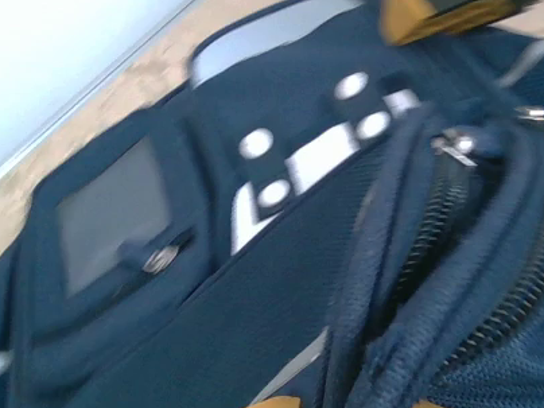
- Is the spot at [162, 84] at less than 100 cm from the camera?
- yes
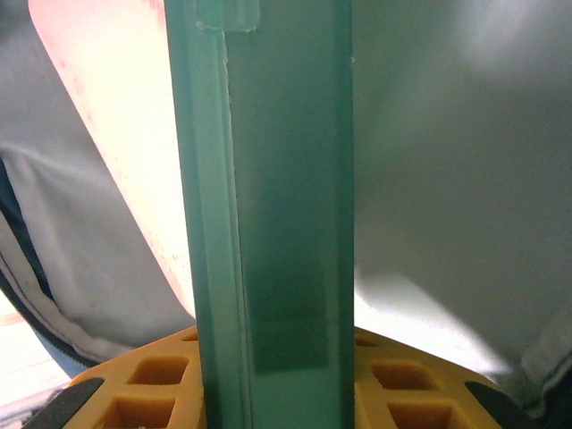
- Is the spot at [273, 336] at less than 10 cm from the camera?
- yes
